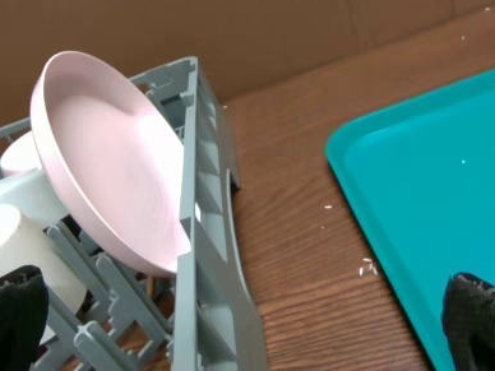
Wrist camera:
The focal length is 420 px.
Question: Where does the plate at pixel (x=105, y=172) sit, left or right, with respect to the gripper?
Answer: left

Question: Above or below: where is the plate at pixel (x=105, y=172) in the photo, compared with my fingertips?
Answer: above

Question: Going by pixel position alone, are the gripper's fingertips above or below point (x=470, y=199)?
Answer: below

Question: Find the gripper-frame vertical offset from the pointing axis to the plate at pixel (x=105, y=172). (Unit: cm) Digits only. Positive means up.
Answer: -7.1

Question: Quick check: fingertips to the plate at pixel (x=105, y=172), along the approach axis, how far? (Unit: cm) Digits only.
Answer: 17.4

